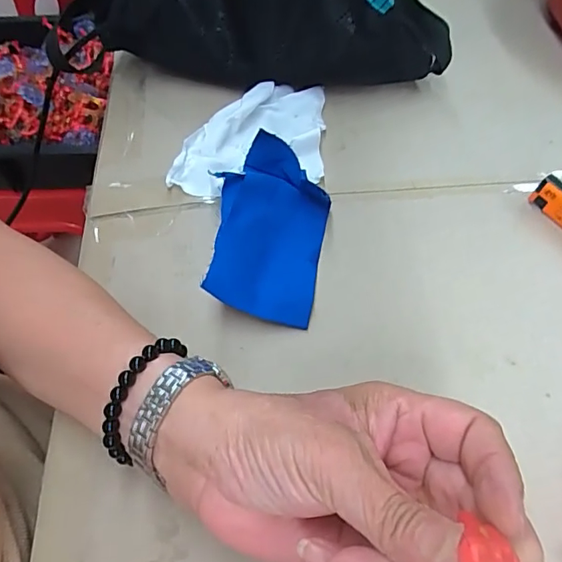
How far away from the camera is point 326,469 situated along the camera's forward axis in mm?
176

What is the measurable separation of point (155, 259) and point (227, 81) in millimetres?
180

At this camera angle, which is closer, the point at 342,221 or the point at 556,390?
the point at 556,390

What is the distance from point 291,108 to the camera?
15.71 inches

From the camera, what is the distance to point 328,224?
339mm

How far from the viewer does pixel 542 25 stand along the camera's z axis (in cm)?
46.1

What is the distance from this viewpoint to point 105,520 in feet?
0.84

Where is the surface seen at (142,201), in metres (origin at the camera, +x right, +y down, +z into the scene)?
(-0.103, -0.059, 0.356)

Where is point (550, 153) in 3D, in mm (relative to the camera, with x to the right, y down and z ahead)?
(205, -98, 378)

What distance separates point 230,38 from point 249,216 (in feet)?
0.59

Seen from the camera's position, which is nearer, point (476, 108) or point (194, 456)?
point (194, 456)

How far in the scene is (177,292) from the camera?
31.6 centimetres

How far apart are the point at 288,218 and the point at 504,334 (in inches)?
5.95

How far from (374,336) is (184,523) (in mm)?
148

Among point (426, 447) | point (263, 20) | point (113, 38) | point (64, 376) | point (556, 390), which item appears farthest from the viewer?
point (113, 38)

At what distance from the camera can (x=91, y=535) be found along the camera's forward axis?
25.3cm

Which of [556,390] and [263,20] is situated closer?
[556,390]

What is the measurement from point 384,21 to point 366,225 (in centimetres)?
17.4

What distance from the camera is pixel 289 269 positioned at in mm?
310

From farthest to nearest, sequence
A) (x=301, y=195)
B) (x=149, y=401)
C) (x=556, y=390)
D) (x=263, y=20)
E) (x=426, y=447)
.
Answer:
1. (x=263, y=20)
2. (x=301, y=195)
3. (x=556, y=390)
4. (x=149, y=401)
5. (x=426, y=447)

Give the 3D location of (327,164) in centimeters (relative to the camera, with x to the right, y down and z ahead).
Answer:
(3.5, -9.1, 37.7)

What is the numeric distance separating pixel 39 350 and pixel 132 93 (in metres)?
0.27

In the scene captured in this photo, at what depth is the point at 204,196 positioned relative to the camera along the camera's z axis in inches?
13.93
